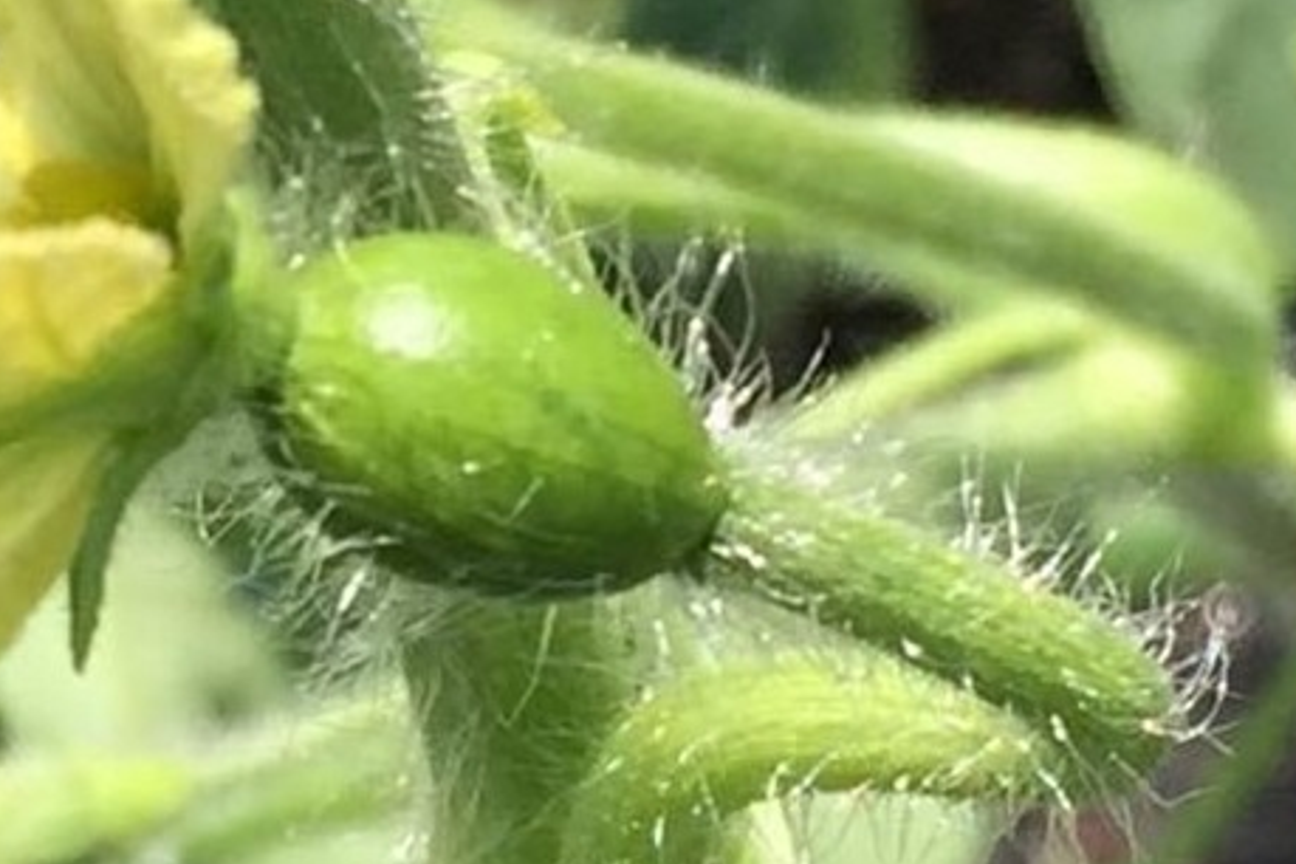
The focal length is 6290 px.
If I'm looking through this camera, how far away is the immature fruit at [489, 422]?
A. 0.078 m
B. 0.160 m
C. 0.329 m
B. 0.160 m
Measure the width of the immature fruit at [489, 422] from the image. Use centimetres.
0.9 cm
